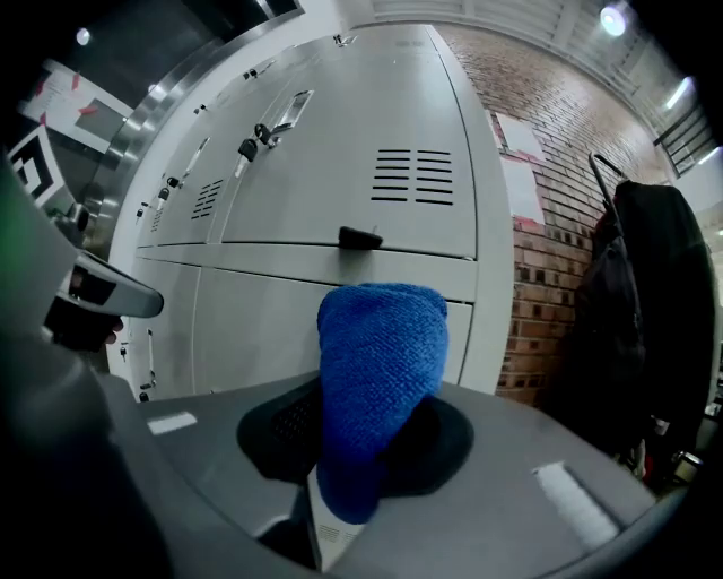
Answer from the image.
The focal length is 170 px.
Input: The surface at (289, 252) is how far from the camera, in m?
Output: 0.143 m.
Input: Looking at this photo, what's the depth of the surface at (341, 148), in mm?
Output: 146 mm.
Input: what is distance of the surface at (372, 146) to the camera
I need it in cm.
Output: 13.9 cm.
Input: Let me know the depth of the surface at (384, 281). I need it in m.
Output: 0.123 m.
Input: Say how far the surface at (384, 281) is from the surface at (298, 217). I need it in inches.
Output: 3.9 in.
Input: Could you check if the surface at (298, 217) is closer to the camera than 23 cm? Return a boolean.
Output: True
